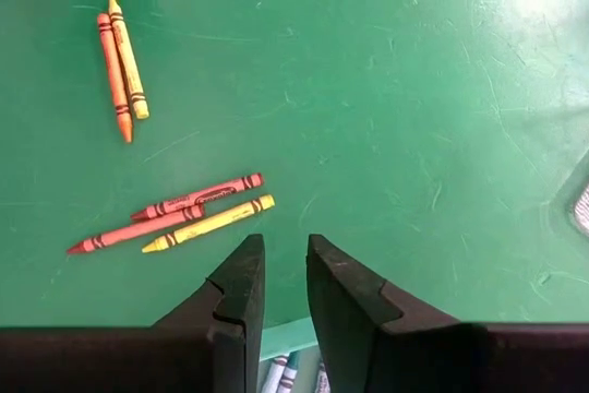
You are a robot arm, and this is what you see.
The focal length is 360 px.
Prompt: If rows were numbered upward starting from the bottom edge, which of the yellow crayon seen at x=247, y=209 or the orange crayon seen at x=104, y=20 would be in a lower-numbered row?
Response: the yellow crayon

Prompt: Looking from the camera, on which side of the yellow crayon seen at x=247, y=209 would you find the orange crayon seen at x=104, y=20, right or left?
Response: left

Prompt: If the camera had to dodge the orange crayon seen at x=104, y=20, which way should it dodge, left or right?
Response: right

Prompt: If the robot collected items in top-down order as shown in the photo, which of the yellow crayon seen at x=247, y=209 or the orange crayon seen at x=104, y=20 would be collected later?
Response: the yellow crayon

